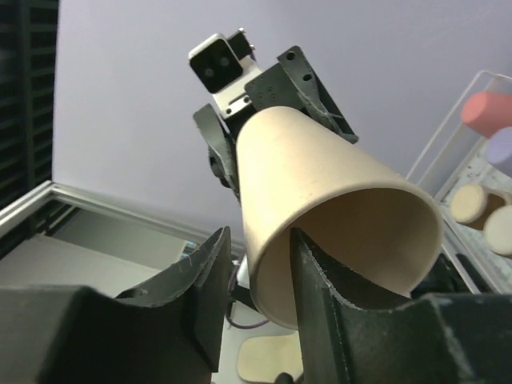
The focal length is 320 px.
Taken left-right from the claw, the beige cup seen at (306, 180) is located 1.8 centimeters to the right.
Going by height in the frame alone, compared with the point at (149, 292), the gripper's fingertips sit higher.
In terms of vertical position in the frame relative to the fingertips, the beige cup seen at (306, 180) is further up.
